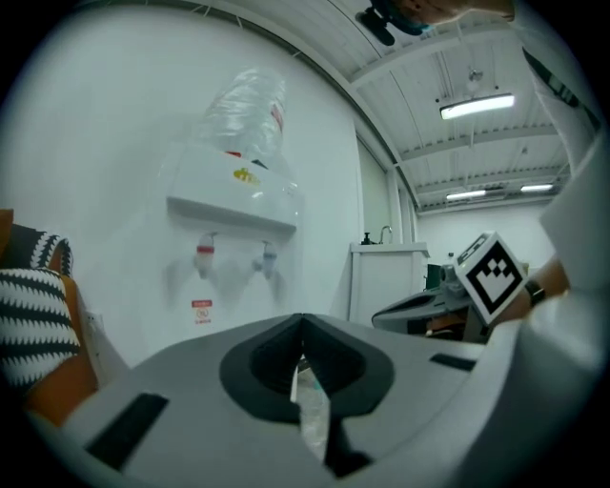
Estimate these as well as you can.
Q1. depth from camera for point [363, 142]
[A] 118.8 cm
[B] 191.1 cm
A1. B

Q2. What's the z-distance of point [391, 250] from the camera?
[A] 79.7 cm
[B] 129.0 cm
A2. A

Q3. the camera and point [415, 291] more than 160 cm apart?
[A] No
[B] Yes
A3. A

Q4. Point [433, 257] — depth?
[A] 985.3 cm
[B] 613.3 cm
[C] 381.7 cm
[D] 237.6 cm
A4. C

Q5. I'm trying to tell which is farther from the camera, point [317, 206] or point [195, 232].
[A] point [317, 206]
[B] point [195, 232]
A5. A

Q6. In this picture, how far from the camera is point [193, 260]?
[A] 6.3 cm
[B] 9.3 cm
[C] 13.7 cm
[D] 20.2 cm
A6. D

